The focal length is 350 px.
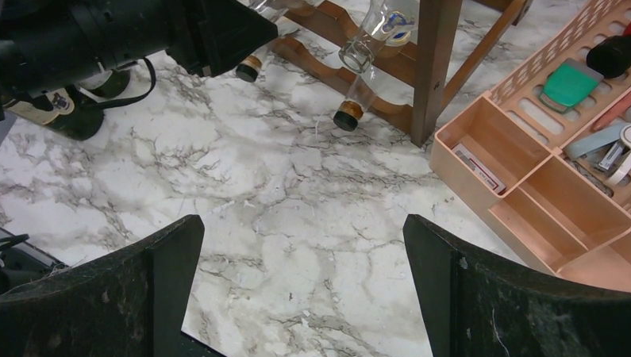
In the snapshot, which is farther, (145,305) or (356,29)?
(356,29)

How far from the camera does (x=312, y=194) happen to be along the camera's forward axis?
433mm

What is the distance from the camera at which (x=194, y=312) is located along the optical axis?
1.393ft

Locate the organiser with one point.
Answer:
(533, 185)

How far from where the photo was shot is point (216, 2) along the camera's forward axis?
0.26m

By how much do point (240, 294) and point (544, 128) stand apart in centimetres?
40.6

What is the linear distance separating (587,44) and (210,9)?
0.42 m

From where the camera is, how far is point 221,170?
1.554 feet

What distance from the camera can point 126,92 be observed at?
557 mm

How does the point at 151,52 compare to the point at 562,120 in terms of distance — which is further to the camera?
the point at 562,120

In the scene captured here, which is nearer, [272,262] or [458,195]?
[458,195]

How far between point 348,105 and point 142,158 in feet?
1.06

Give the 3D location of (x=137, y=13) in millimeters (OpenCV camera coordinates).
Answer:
(-123, -114, 236)

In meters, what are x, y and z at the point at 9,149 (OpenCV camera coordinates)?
(-0.522, -0.049, 0.582)

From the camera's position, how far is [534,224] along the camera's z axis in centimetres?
34.5

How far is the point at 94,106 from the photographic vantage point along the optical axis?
539 mm

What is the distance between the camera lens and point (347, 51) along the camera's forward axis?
0.995 feet

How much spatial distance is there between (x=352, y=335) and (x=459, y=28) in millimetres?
405
